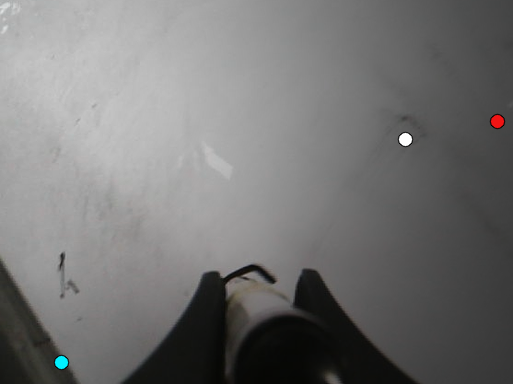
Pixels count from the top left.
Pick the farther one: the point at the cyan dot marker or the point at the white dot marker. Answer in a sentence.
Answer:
That's the point at the cyan dot marker.
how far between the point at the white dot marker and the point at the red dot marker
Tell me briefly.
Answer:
Best guess: 1.2 inches.
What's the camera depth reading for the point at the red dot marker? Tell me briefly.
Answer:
Around 6.5 inches.
